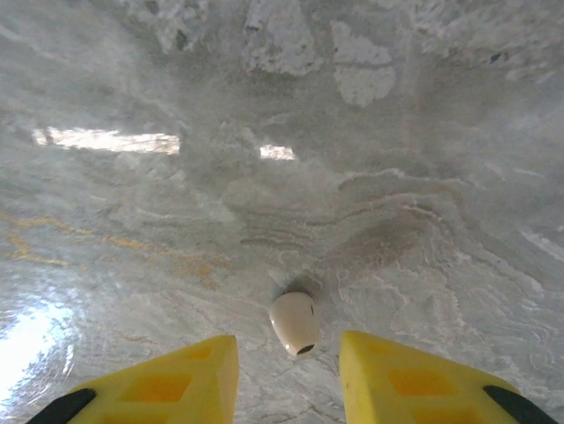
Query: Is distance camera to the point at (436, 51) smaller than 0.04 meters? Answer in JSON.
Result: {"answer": false}
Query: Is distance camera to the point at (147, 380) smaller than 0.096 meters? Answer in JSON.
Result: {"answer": true}
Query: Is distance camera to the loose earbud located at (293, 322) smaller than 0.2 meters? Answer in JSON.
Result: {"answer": true}
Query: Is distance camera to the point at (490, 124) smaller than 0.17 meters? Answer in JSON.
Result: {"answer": true}
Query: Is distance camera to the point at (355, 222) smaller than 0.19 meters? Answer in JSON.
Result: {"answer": true}
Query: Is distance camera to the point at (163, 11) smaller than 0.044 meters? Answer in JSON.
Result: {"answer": false}
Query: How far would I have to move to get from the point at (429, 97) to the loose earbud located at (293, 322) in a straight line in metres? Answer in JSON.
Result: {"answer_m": 0.070}
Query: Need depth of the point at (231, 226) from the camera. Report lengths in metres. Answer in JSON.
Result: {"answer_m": 0.095}
